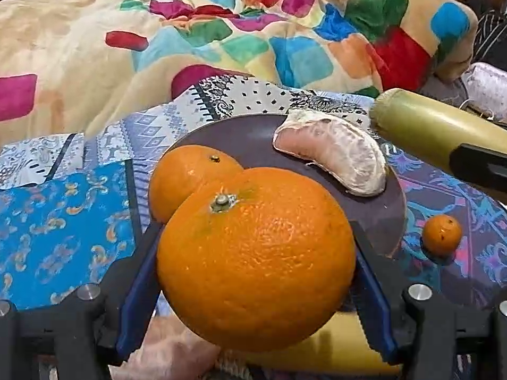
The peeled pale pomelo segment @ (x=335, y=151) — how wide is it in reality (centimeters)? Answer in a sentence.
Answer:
Width-wise, the peeled pale pomelo segment @ (x=335, y=151) comes in at 5.0 centimeters.
